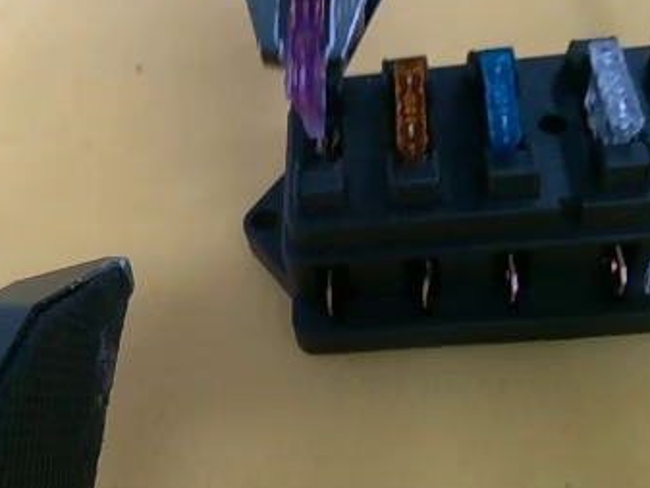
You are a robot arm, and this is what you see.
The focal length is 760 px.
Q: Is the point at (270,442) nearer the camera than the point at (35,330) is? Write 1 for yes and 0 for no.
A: 0
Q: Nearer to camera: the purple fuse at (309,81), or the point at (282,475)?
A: the purple fuse at (309,81)
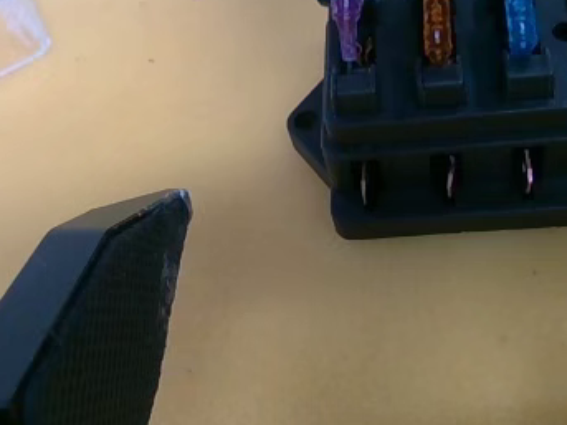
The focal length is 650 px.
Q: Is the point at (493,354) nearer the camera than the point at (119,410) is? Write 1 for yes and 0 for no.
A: 0
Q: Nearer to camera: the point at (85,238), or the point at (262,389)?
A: the point at (85,238)
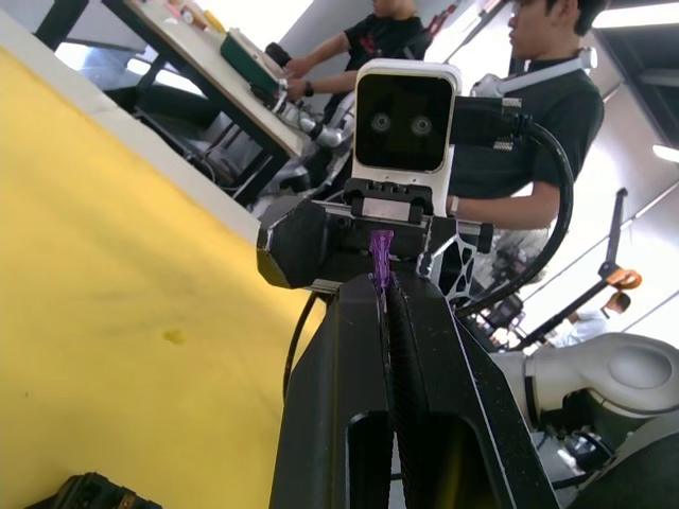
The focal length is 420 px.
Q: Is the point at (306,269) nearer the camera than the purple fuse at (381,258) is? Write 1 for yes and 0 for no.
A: 0
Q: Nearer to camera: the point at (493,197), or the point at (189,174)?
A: the point at (189,174)
